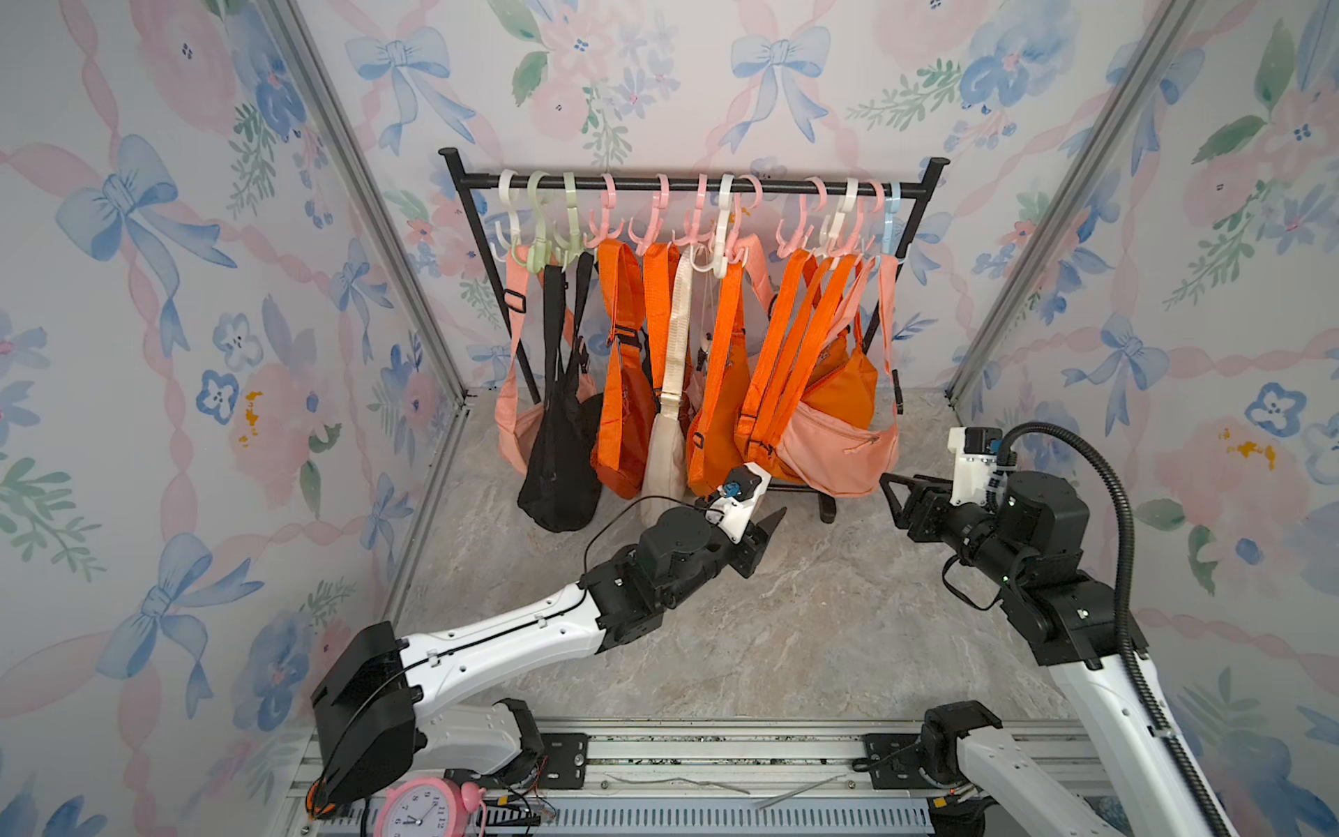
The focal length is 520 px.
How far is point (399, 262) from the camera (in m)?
0.974
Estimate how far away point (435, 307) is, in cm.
109.4
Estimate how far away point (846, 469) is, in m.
0.964
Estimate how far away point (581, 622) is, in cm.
51.8
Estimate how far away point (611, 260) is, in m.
0.744
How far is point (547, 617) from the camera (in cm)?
50.3
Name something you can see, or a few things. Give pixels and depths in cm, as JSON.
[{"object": "black crossbody bag", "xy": [559, 476], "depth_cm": 84.3}]
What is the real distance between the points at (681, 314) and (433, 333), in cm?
61.9
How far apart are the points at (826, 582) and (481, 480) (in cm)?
71.1
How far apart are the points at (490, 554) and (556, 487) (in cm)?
24.3
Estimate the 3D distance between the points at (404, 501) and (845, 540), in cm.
87.7
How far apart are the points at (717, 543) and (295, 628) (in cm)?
61.2
